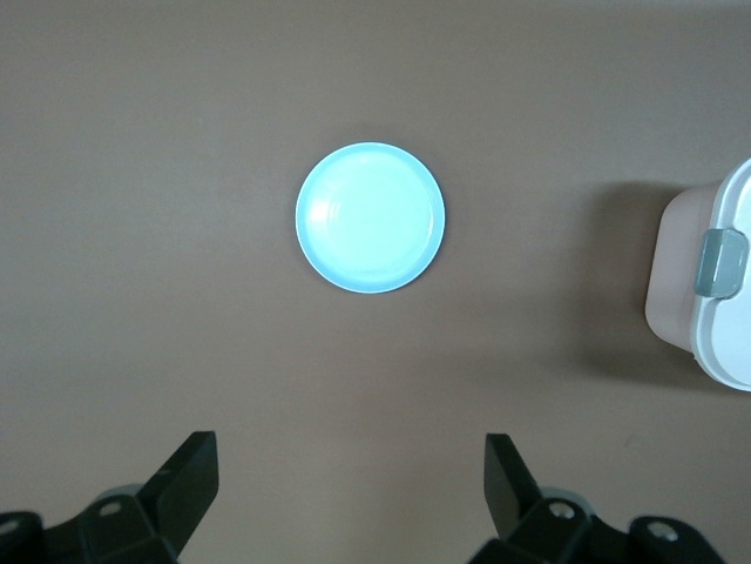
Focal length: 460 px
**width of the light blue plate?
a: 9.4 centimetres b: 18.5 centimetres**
b

